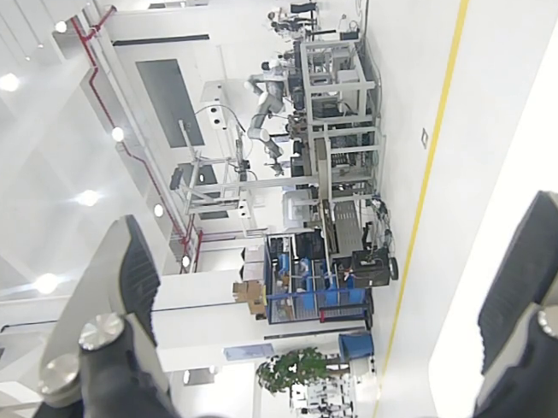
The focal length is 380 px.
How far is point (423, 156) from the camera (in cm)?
285.1
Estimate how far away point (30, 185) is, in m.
5.184
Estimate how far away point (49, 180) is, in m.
5.481
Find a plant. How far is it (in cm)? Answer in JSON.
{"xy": [302, 365], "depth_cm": 574.1}
